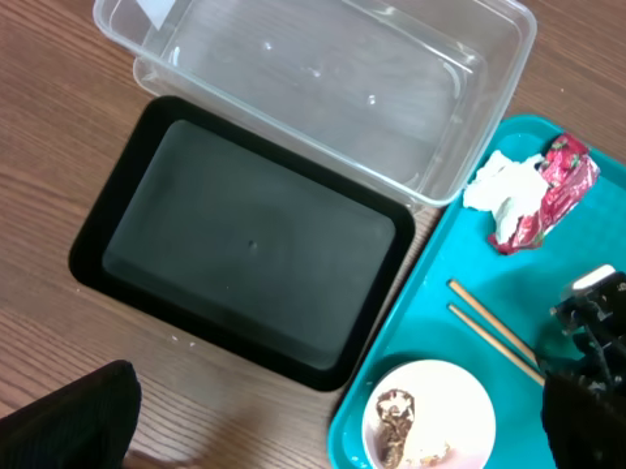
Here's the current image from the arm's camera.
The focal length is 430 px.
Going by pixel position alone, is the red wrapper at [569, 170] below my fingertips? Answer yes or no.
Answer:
no
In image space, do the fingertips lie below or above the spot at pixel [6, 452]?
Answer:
above
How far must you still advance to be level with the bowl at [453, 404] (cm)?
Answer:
21.8cm
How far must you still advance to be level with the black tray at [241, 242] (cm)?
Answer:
29.7cm
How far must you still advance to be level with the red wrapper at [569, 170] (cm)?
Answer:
33.8cm
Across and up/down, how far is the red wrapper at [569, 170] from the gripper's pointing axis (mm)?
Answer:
right by 226mm / down by 54mm
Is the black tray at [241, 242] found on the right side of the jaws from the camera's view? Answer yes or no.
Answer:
no
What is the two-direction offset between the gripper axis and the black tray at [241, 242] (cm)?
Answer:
left by 9.8cm / down by 11.6cm
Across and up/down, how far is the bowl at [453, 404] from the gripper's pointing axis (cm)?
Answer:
right by 10.5cm / down by 24.7cm
